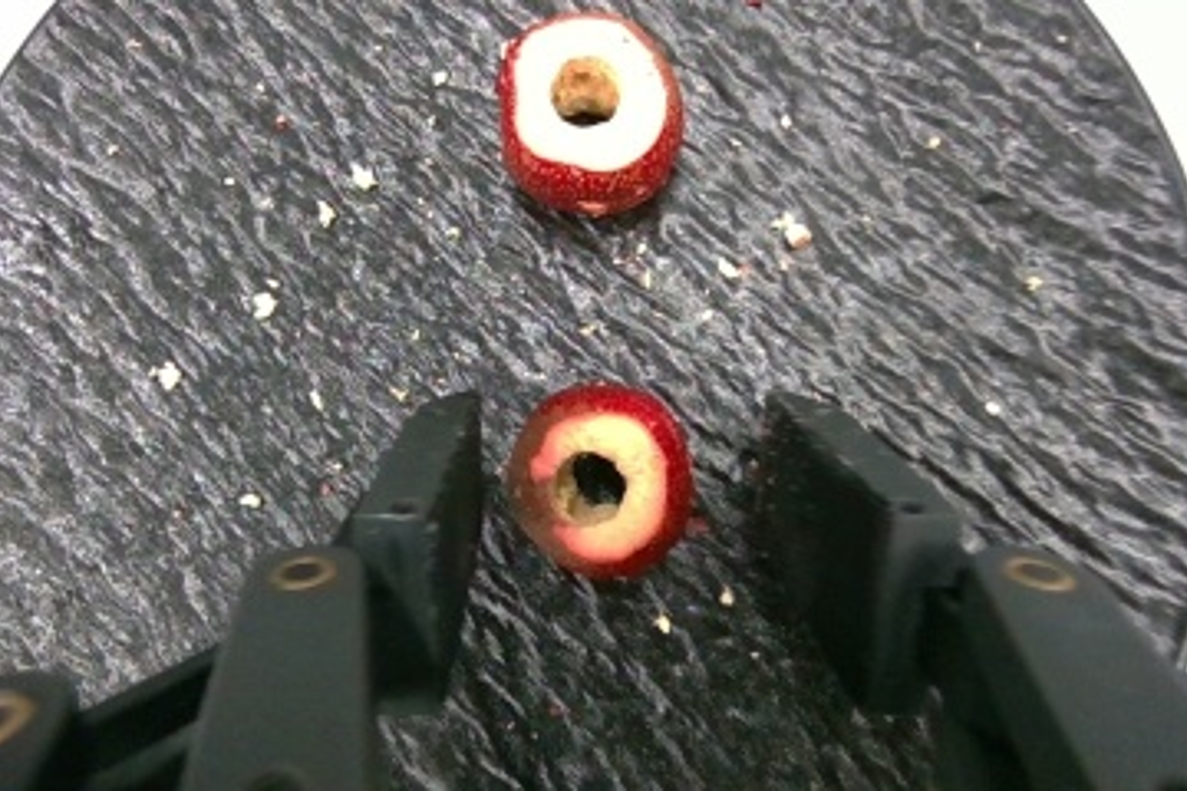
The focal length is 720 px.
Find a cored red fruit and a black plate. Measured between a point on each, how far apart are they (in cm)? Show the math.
Cored red fruit: pixel (601, 463), depth ~ 10.8 cm
Black plate: pixel (971, 163), depth ~ 11.2 cm
Gap in the image plane ~ 7.5 cm
Depth gap = 11.2 - 10.8 = 0.4 cm
Total distance = sqrt(gap in the image plane**2 + depth gap**2) = sqrt(7.5**2 + 0.4**2) = 7.5 cm
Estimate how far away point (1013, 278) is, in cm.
10.9
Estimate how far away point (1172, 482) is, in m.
0.100
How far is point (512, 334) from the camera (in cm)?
12.5
